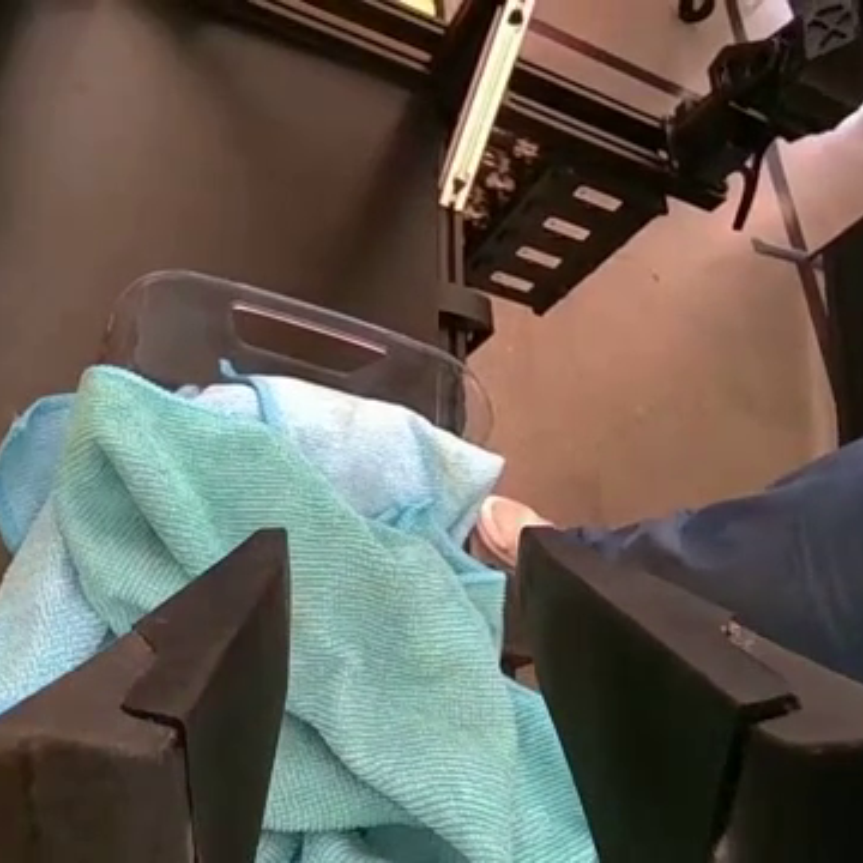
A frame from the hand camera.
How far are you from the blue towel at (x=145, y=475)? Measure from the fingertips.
13.9 cm.
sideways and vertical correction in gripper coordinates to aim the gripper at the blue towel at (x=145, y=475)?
Left by 6.6 cm and down by 3.4 cm.
